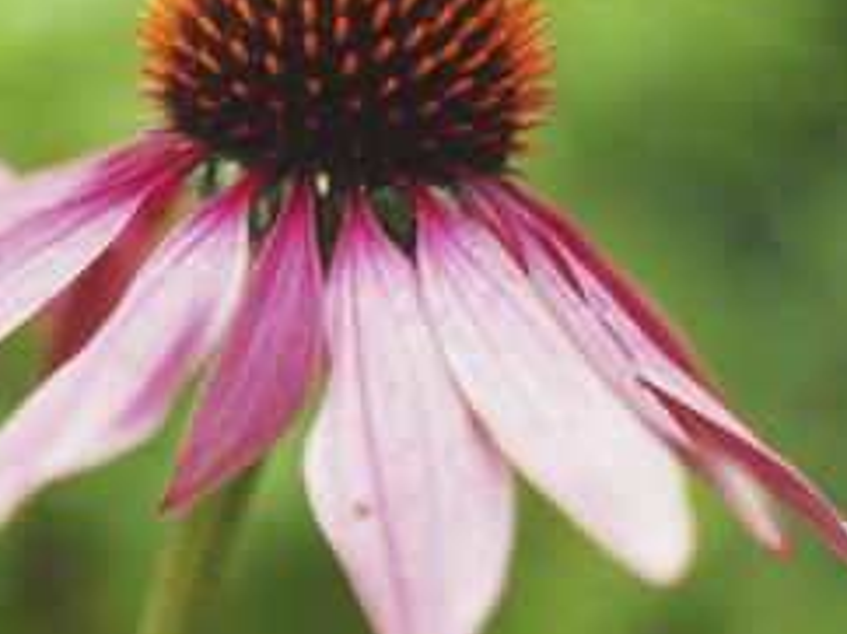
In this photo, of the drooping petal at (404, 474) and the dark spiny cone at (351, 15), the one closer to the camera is the drooping petal.
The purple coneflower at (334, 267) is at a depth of 0.229 m.
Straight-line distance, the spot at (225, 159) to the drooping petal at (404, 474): 0.048 m.
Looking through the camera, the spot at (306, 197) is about 0.237 m away.
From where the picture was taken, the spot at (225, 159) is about 0.248 m away.
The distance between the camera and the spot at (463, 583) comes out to 0.200 m.
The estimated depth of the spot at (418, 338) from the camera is 0.221 m.
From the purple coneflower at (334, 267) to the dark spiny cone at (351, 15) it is 0.030 m.
